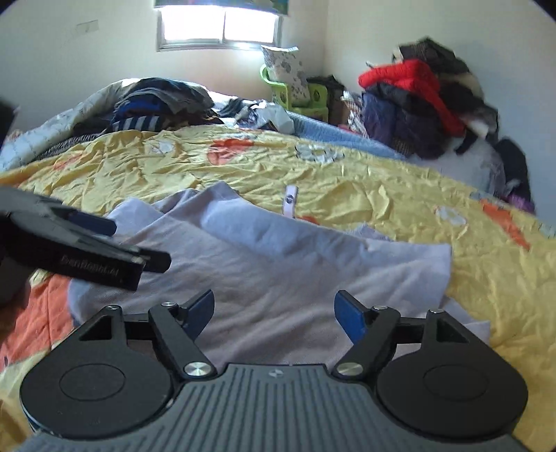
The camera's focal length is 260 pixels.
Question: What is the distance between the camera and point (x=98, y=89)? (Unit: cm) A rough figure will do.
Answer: 142 cm.

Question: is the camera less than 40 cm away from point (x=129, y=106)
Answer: No.

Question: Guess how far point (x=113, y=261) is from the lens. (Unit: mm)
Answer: 126 mm.

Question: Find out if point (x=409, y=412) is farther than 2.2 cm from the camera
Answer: Yes.

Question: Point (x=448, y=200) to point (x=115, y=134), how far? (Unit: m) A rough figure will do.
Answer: 0.75 m.

